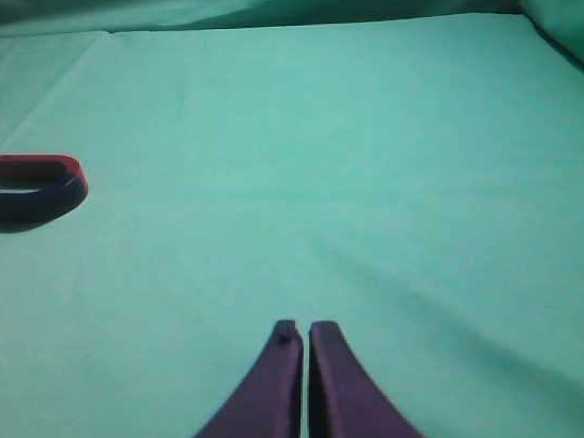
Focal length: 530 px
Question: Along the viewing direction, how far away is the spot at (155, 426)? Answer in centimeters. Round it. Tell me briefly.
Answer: The camera sees the spot at (155, 426) at a depth of 25 centimetres.

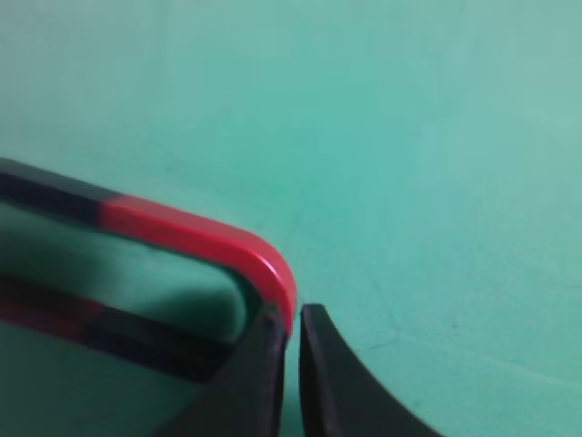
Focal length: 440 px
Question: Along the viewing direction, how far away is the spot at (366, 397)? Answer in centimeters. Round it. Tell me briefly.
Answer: The camera sees the spot at (366, 397) at a depth of 7 centimetres.

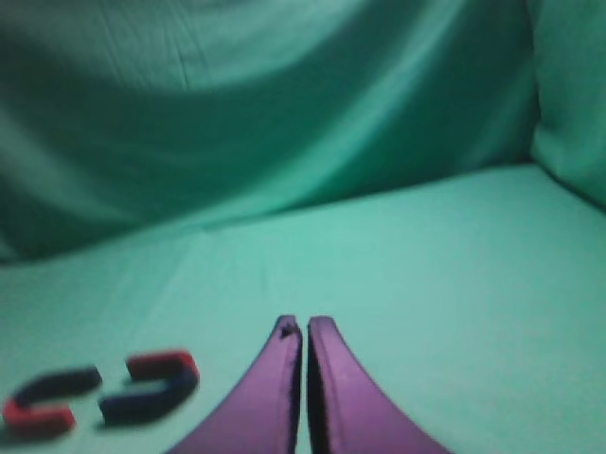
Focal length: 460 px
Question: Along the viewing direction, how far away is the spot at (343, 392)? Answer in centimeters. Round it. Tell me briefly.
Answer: The camera sees the spot at (343, 392) at a depth of 8 centimetres.

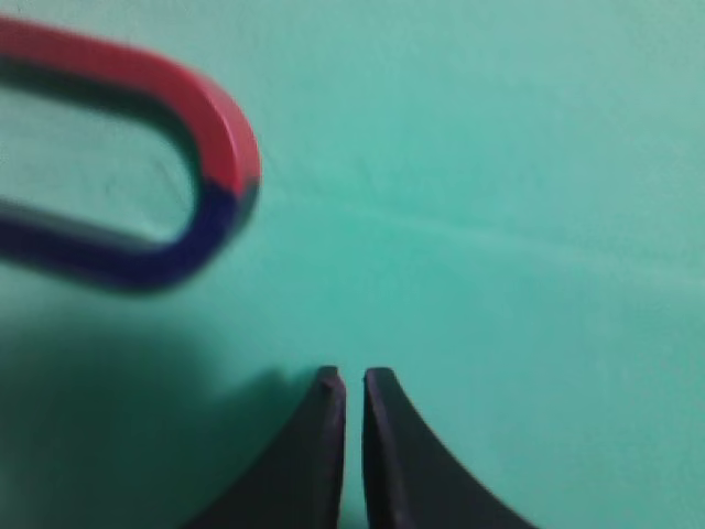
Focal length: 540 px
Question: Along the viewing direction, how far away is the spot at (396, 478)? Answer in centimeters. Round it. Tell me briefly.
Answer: The camera sees the spot at (396, 478) at a depth of 7 centimetres.

